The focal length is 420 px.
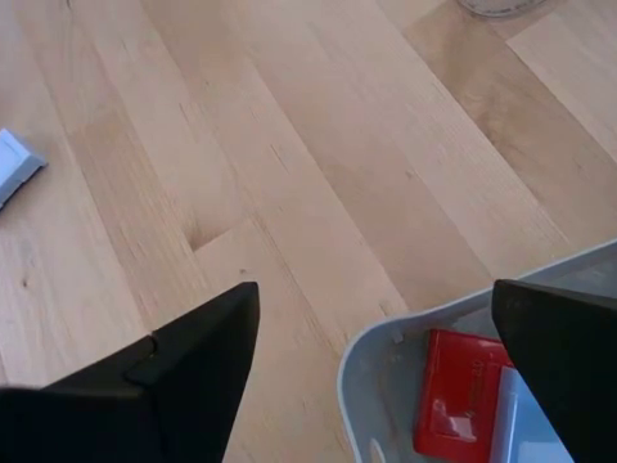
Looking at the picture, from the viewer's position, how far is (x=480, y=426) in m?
0.173

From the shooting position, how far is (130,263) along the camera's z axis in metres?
0.276

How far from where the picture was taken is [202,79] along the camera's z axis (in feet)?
0.981

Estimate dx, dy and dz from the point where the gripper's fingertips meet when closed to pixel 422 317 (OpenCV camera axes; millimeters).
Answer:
(26, 16, 55)

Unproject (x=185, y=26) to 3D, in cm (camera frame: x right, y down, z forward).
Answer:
(-9.0, -15.2, 31.5)

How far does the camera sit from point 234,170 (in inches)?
10.81

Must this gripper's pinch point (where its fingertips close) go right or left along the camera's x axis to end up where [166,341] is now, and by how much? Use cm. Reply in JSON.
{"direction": "left", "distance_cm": 4.3}

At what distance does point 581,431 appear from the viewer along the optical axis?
7.2cm

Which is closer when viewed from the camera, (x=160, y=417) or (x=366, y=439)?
(x=160, y=417)

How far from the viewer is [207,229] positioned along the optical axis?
0.269 meters

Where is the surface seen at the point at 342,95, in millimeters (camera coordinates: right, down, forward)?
(22, -88, 269)

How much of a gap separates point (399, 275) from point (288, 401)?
9.3cm

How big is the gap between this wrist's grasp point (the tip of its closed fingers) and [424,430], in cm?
10.4

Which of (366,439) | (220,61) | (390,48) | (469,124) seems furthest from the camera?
(220,61)

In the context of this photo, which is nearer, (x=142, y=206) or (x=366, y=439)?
(x=366, y=439)

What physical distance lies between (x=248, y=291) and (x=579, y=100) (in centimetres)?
23.5

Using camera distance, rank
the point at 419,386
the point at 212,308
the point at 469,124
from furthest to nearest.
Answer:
the point at 469,124 → the point at 419,386 → the point at 212,308

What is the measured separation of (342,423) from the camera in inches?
8.74

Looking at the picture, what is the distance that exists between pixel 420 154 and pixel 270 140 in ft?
0.318

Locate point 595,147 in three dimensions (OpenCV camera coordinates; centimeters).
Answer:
(16.3, -4.8, 22.3)

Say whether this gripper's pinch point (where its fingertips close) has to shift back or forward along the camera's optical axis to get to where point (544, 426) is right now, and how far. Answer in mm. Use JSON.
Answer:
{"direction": "forward", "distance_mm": 41}

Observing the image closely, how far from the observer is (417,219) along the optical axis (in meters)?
0.238

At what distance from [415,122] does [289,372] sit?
16.5 cm

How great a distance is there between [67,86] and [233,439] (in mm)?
280

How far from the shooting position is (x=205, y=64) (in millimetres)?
302

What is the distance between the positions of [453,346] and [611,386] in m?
0.125

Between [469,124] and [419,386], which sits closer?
[419,386]
